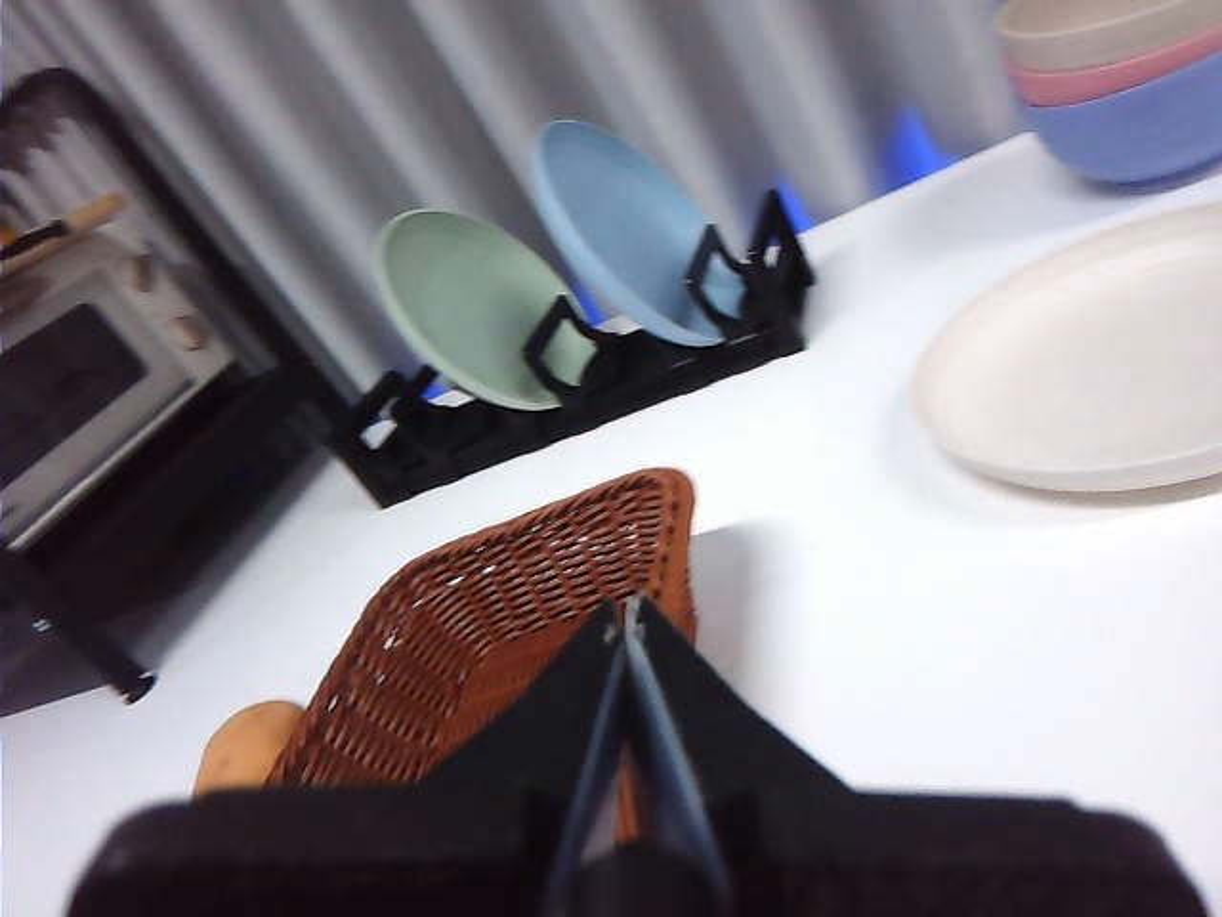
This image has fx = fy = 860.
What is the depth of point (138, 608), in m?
0.864
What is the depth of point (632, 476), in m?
0.415
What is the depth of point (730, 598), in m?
0.415
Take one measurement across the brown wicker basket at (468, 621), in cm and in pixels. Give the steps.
Real size ≈ 20.0 cm
Edge pixels: (295, 732), (688, 529)
Size in pixels = sqrt((688 - 295)^2 + (732 - 529)^2) = 442 px
